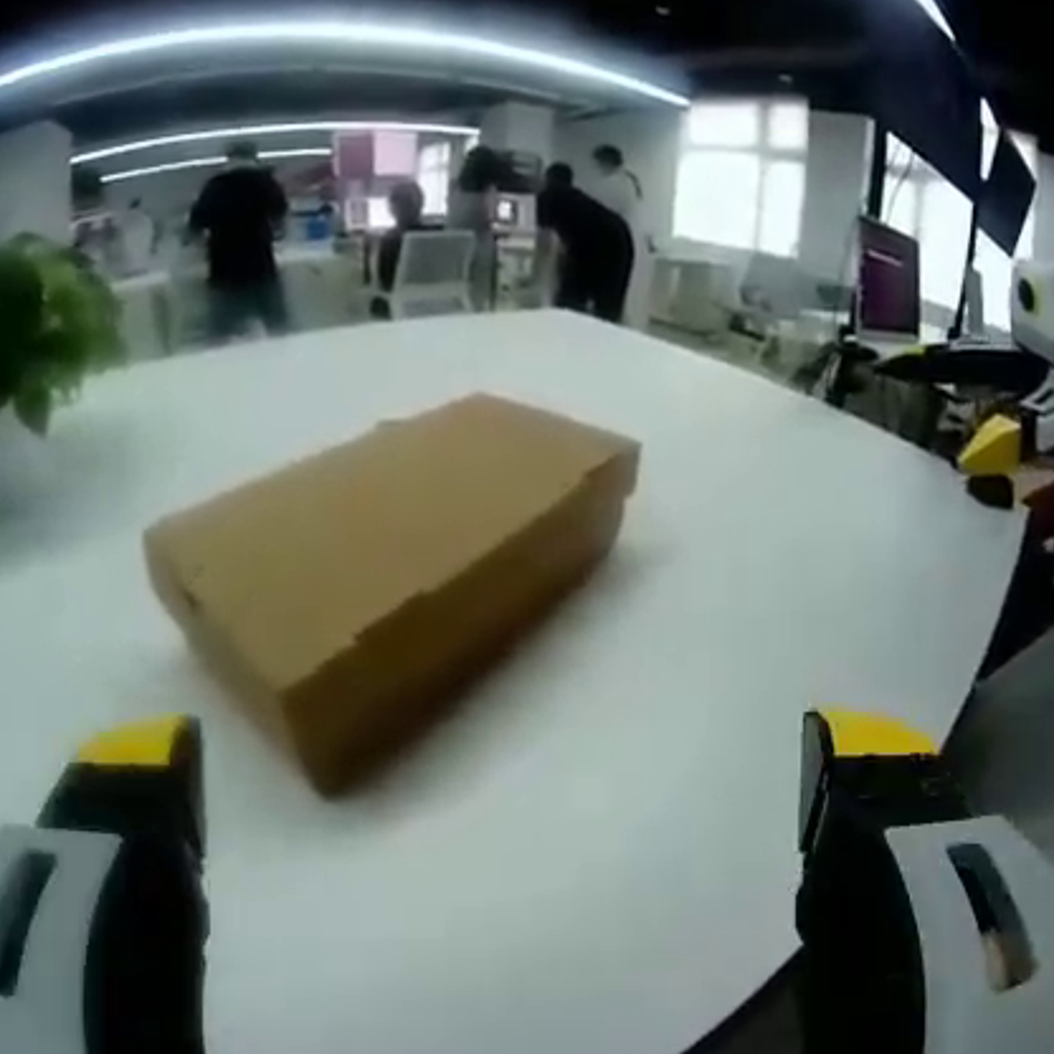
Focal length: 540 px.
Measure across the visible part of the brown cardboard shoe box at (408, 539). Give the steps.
Real size ≈ 16.9 cm
Endpoints: (331, 449), (505, 651)
Size in pixels = √((505 − 331)² + (651 − 449)²) = 267 px
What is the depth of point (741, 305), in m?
4.464
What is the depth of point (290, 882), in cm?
17.6
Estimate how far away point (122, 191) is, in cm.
384.9
